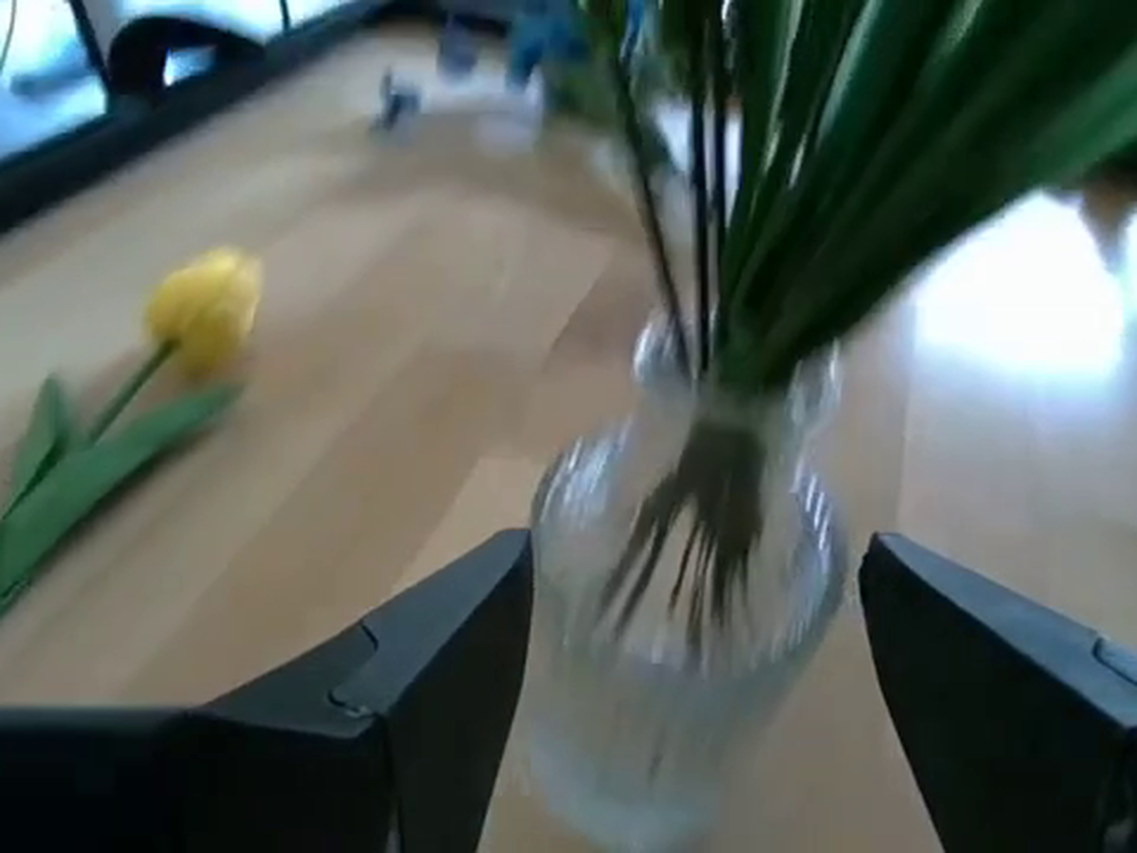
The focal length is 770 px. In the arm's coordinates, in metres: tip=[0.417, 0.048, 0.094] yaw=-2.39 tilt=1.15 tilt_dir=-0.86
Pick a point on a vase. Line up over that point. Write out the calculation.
Vase: at (692, 591)
Going straight down, the gripper lands at: (660, 656)
Gap right in the picture ≈ 0.004 m
Gap up in the picture ≈ 0.006 m
Picture right, in the arm's axes = (cos(yaw), sin(yaw)) = (cos(-2.39), sin(-2.39)) = (-0.731, -0.683)
Picture up, in the arm's axes = (-sin(yaw), cos(yaw)) = (0.683, -0.731)
Move = gap right × picture right + gap up × picture up = 0.004 × (-0.731, -0.683) + 0.006 × (0.683, -0.731) = (0.001, -0.007) m
Target = tip + move = (0.417, 0.048) + (0.001, -0.007) = (0.418, 0.041) m
Distance to move = √(0.001² + (-0.007)²) = 0.007 m
Lined up to begin with (within 0.02 m)? 0.007 < 0.02, so yes
